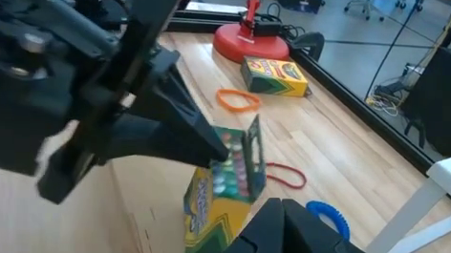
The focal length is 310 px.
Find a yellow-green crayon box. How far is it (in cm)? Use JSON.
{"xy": [274, 77], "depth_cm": 48.8}
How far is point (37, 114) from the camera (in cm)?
13.1
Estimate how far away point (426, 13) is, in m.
4.71
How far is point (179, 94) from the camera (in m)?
0.20
